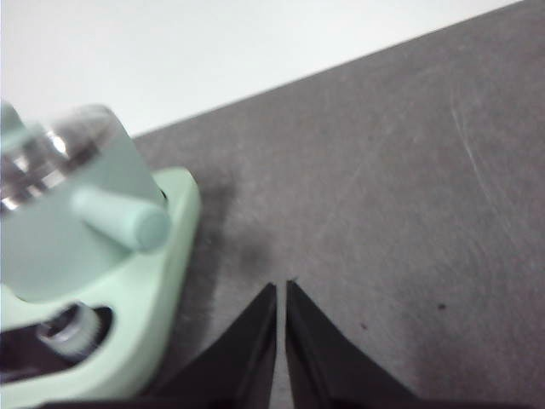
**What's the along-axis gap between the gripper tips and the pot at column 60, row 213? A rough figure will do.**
Roughly 15 cm ahead of the tips.

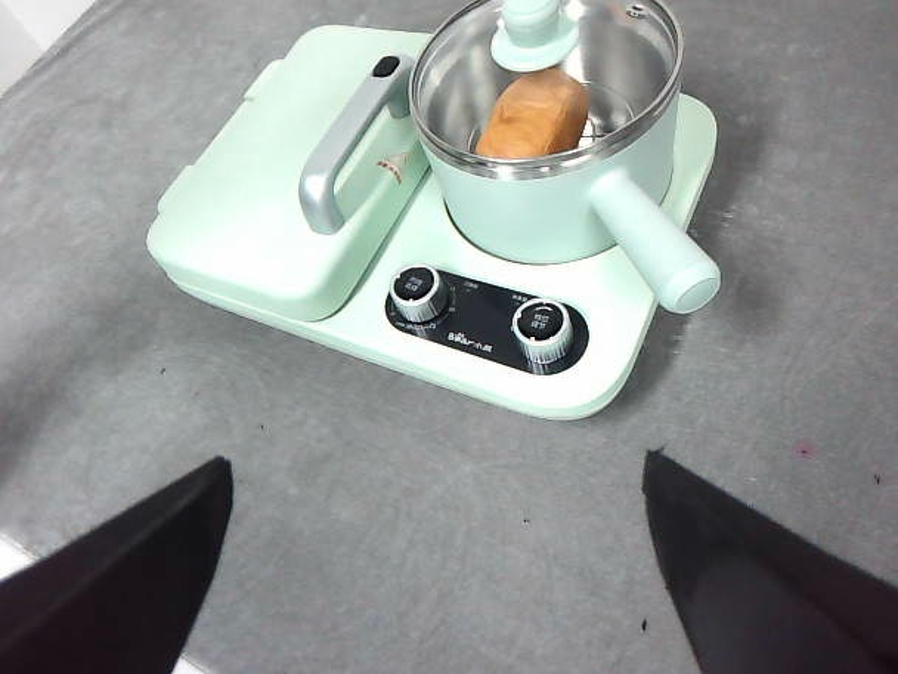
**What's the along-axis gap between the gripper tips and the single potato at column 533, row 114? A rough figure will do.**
Roughly 29 cm ahead of the tips.

